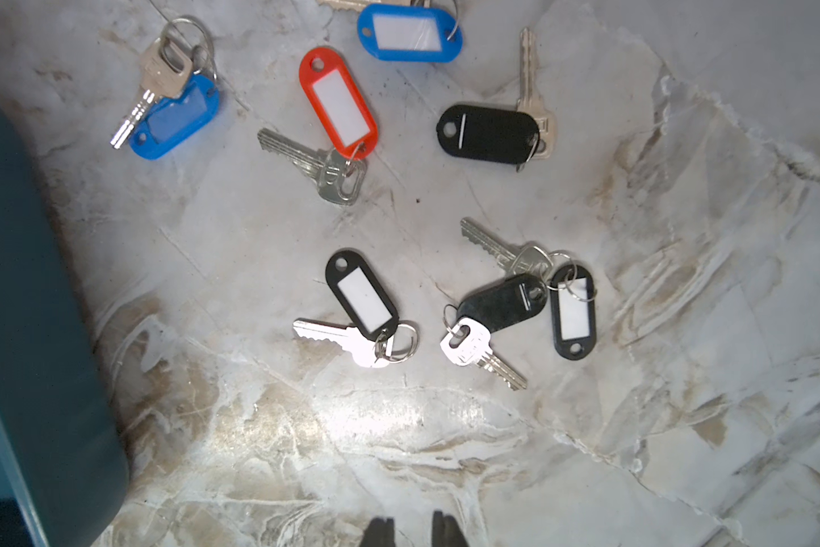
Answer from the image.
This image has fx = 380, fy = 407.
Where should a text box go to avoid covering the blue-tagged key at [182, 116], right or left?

Right

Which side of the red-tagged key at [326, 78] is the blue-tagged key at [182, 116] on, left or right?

Left

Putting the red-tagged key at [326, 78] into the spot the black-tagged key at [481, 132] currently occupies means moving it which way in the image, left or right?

Right

